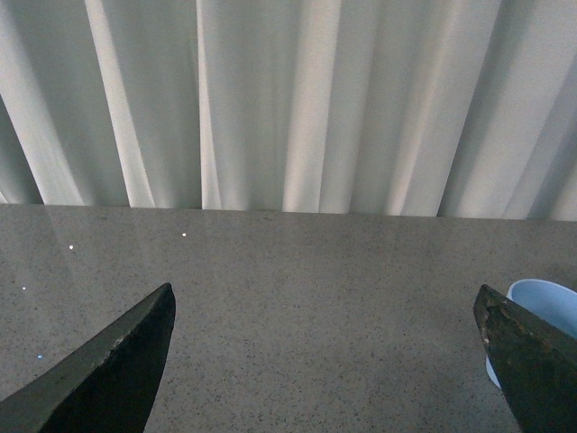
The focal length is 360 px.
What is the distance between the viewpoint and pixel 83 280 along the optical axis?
1.587ft

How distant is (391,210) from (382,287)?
0.217 meters

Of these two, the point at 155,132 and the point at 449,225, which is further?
the point at 449,225

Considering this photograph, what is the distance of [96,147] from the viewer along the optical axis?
61.8 cm

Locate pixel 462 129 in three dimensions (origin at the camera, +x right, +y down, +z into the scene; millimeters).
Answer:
(271, -144, 555)

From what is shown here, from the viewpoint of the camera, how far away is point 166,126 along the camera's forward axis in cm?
58.1

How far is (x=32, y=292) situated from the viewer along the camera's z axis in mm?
460

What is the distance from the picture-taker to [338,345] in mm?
407

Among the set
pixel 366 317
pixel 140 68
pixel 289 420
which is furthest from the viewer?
pixel 140 68

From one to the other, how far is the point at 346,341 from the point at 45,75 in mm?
564

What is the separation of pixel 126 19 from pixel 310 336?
46.9cm

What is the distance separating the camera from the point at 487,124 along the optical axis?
564mm

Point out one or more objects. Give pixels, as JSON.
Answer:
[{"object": "blue cup", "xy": [544, 311]}]

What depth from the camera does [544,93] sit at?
0.514m

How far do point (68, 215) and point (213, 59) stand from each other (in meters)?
0.376

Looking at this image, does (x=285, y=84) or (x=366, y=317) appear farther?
(x=285, y=84)

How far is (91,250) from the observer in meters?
0.541

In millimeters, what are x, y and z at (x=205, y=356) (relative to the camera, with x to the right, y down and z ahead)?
(-89, 146, 387)
